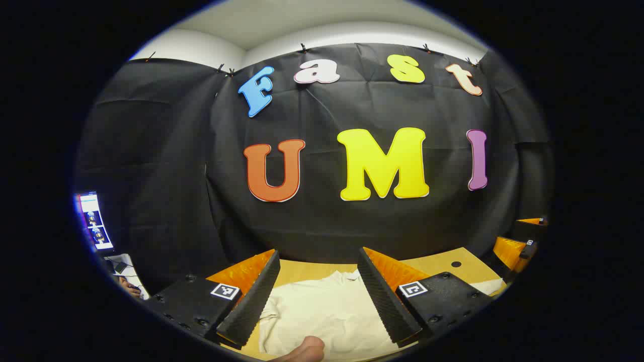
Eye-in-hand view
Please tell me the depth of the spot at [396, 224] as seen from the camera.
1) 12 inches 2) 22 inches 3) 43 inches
2)
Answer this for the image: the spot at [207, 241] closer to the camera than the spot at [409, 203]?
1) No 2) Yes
1)
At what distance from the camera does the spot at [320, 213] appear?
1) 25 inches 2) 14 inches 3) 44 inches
1)
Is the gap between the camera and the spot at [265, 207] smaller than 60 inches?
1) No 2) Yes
2)
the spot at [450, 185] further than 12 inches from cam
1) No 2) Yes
2)
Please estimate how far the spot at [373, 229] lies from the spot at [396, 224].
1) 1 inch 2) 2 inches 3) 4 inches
3)
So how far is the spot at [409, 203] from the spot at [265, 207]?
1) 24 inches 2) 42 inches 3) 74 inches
1)
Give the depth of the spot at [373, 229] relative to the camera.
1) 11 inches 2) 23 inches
2)
